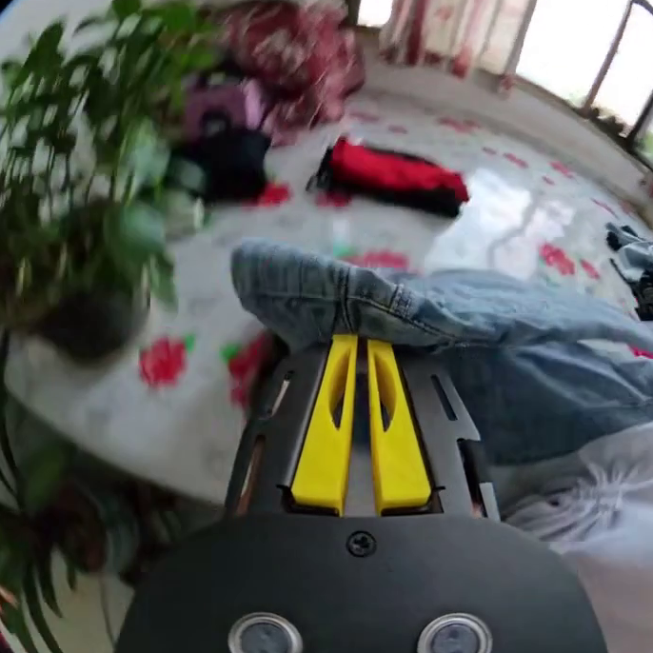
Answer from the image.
1. I'm trying to figure out how much farther back the spot at (476, 152) is than the spot at (160, 509). Any idea?
about 15.5 cm
2. I'm trying to figure out how much farther back the spot at (267, 344) is than the spot at (189, 406). Any idea?
about 5.1 cm
3. I'm trying to figure out how much farther back the spot at (328, 168) is than the spot at (263, 484). Any idea?
about 47.5 cm
4. I'm trying to figure out how much farther back the flowered bed at pixel (497, 205) is than the spot at (524, 267). Any idea?
about 13.5 cm
5. The flowered bed at pixel (497, 205) from the spot at (328, 168), distance?
about 46.3 cm
